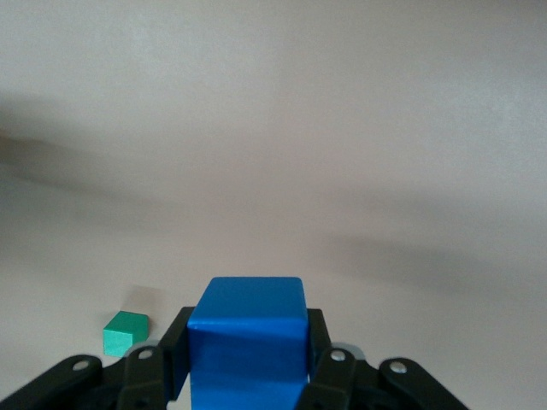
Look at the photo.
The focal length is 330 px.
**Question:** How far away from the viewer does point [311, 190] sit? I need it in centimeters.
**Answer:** 46.4

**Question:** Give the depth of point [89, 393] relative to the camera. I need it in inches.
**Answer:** 4.0

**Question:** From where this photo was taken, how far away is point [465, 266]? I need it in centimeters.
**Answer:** 47.7

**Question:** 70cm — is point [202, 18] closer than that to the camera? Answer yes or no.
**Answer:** Yes.

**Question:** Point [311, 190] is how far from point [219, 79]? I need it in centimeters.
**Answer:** 19.3

